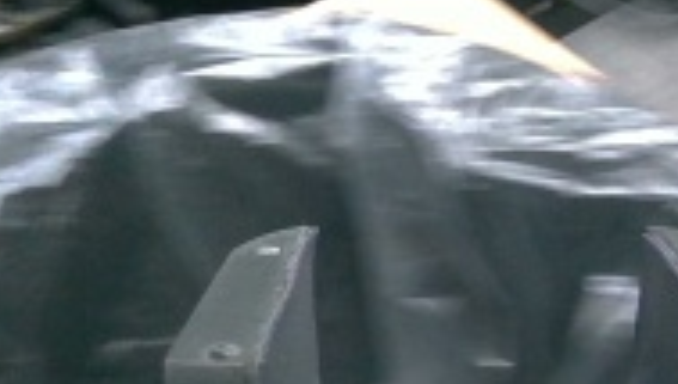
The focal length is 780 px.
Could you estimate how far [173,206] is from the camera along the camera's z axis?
193 millimetres

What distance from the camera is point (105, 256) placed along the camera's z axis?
0.19 m

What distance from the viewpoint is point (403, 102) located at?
0.18m

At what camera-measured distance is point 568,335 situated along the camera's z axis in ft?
0.58

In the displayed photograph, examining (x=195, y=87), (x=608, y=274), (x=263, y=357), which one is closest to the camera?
(x=263, y=357)

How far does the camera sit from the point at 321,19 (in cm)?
19.2

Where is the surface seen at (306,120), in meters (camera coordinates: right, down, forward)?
(-0.007, -0.017, 0.193)

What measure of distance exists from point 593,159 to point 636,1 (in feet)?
5.40

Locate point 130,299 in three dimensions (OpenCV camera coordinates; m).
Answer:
(-0.051, 0.027, 0.198)

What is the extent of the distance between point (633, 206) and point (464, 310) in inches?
2.05

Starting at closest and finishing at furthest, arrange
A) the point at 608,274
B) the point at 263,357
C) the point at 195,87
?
1. the point at 263,357
2. the point at 608,274
3. the point at 195,87

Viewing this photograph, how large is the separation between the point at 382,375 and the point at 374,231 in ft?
0.13

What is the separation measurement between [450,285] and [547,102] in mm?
51

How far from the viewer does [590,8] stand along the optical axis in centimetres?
164.1

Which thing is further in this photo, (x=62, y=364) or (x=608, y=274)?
(x=62, y=364)

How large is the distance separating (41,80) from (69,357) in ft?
0.22

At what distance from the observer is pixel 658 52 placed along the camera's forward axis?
1544 mm

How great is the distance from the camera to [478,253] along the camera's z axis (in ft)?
0.60

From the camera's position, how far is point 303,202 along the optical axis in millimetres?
196

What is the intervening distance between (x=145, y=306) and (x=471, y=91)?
0.316 ft

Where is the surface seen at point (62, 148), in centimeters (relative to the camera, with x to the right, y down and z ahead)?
(-6.2, -0.9, 18.4)

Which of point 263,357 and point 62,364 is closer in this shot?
point 263,357

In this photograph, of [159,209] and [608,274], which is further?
[159,209]
